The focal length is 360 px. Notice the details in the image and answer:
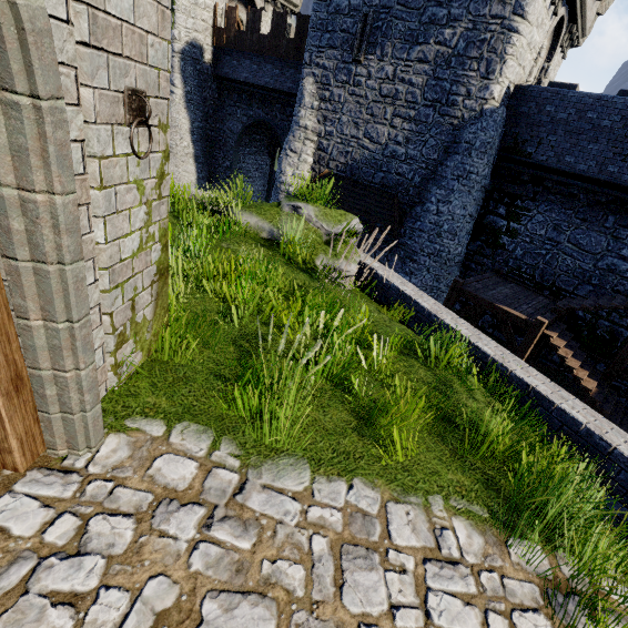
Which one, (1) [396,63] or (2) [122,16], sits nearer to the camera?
(2) [122,16]

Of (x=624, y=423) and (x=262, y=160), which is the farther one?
(x=262, y=160)

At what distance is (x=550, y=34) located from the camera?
16.4m

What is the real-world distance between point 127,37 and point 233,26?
2666 centimetres

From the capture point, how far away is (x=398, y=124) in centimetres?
1609

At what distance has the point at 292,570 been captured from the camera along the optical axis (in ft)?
7.20

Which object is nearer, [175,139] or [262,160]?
[175,139]

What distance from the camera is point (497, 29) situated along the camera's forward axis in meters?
13.1

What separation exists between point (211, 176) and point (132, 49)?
28872mm

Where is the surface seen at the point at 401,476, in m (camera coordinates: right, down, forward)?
(0.76, 1.42, 3.01)

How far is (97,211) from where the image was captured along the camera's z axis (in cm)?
245

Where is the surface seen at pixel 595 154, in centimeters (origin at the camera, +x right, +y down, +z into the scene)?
(1043, -588, 1293)

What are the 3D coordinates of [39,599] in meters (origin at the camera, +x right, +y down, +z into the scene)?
(-1.43, 1.49, 1.86)

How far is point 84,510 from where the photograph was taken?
2280mm

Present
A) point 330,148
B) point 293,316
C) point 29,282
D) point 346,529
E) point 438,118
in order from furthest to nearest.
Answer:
point 330,148, point 438,118, point 293,316, point 346,529, point 29,282

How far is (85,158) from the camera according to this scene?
2.28 meters

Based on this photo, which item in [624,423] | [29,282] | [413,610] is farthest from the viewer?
[624,423]

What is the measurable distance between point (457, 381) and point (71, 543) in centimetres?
418

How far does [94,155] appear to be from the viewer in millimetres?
2295

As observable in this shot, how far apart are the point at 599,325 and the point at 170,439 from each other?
671 inches

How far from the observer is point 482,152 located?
14.3m

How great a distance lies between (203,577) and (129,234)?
2.42 meters

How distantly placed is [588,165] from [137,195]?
1626 centimetres
